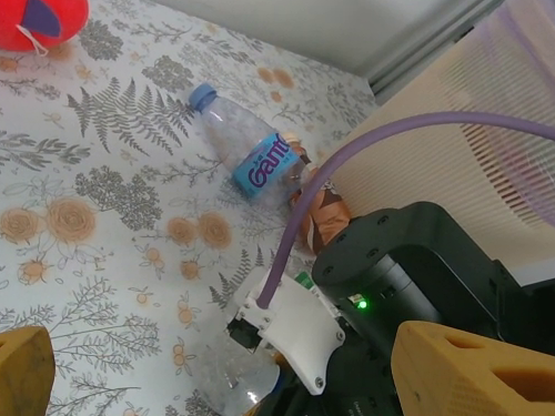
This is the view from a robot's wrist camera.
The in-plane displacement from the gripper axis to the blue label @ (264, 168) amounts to 1.9 inches to the right and 4.3 inches down.
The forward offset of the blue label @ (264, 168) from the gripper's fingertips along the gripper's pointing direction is 13.8 inches.
